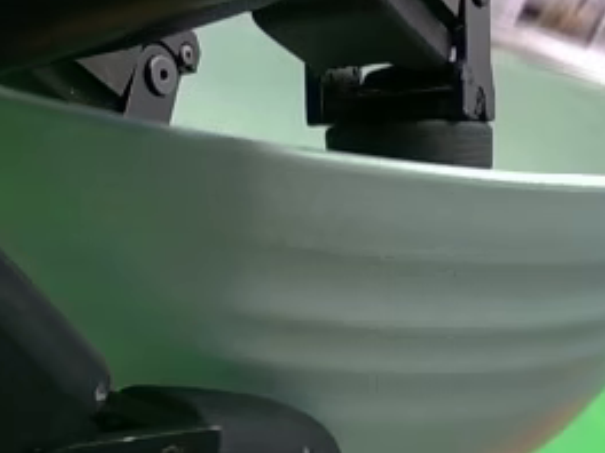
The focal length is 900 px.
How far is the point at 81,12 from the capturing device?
0.062m

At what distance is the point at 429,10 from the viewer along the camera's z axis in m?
0.112

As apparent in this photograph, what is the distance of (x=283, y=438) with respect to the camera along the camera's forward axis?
101 millimetres

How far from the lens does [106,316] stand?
0.102 metres
